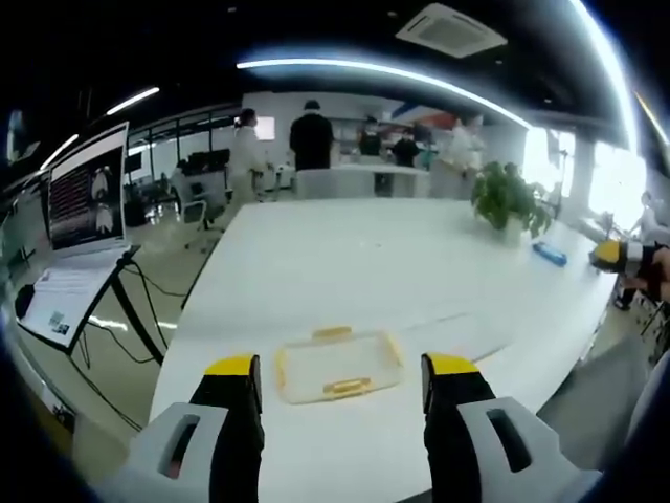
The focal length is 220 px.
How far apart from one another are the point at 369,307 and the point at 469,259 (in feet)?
1.301

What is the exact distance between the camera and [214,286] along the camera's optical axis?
483 millimetres

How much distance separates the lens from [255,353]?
0.320 m

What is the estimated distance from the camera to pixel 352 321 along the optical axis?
0.398 meters

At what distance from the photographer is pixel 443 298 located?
0.450 meters

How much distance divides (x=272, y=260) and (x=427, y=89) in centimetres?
432.3

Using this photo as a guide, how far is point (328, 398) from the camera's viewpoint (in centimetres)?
25.5

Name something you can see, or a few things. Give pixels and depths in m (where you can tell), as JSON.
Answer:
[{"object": "stand", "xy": [92, 281]}, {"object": "clear plastic food container", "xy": [337, 365]}, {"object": "white table", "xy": [377, 262], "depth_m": 0.599}]

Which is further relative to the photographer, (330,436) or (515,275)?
(515,275)

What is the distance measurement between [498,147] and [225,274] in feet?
17.495

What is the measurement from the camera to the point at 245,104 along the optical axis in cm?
336.4

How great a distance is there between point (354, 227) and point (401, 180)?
8.792 ft

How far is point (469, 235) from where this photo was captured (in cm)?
79.6

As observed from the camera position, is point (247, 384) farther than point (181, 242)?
No

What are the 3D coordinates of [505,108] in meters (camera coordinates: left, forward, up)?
(-3.228, 2.762, 2.868)

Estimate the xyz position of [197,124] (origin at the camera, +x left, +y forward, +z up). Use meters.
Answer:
(2.873, 3.180, 2.585)

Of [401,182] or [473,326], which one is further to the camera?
[401,182]

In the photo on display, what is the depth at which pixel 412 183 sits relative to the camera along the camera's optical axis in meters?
3.027
